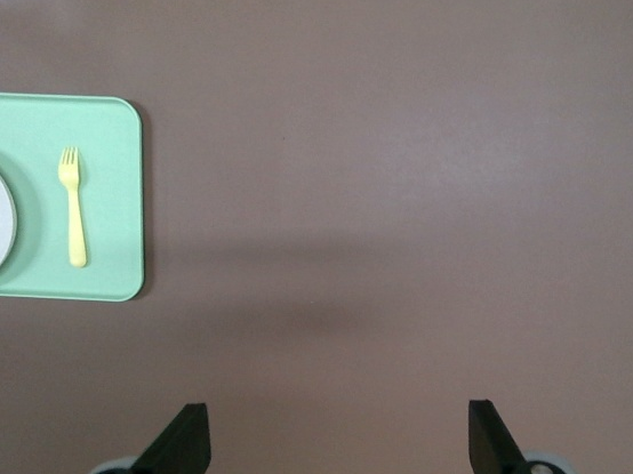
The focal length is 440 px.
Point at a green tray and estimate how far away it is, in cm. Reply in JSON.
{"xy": [39, 125], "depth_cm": 57.0}
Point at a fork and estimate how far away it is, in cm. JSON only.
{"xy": [70, 159], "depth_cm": 57.2}
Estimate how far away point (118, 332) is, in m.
0.60
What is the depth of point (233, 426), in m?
0.61
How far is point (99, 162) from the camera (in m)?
0.57
